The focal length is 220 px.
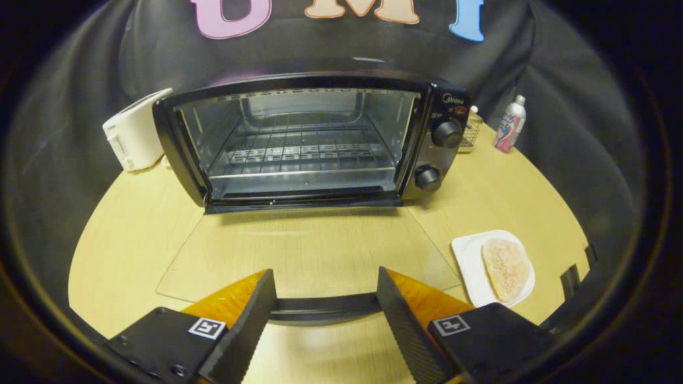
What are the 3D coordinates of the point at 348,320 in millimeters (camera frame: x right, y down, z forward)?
(9, 150, 184)

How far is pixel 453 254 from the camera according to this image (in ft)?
0.843

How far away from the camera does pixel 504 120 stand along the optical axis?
45.9cm

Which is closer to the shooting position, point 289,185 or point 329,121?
point 289,185

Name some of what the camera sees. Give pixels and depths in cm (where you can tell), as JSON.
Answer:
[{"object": "white plate", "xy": [471, 260], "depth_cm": 23.6}, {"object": "small bottle", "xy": [510, 123]}, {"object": "white toaster", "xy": [134, 132]}, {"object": "wooden table", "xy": [121, 234]}]

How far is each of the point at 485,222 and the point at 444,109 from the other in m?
0.230

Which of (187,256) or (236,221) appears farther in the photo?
(236,221)

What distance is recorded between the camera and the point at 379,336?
0.563ft

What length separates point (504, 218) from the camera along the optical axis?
0.312 meters

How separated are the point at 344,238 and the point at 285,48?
24.40 inches

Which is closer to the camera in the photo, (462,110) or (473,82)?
(462,110)

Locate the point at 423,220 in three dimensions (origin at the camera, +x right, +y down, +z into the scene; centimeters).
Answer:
(12.2, 4.9, 30.3)

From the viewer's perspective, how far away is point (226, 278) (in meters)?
0.211

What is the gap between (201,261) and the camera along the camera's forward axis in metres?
0.222

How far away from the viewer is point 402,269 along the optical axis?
9.41 inches

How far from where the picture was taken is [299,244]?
0.261 meters

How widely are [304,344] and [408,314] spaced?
0.487 feet

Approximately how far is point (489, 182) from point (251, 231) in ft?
1.530
